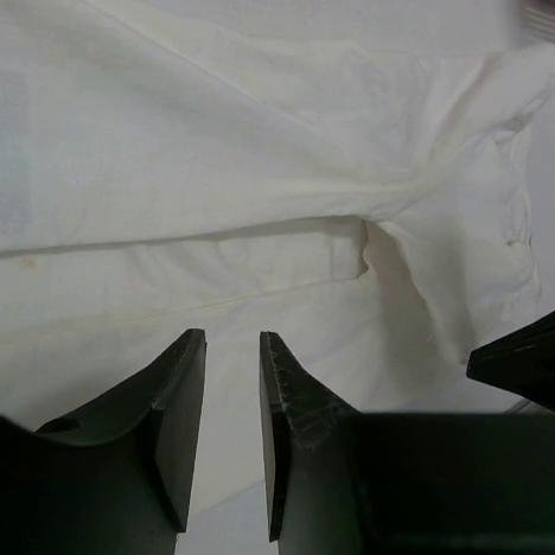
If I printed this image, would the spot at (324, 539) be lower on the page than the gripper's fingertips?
yes
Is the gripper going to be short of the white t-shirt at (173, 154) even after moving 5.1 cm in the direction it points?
yes
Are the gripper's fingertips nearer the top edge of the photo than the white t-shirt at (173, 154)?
no
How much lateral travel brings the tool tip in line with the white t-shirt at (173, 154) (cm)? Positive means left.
3.1
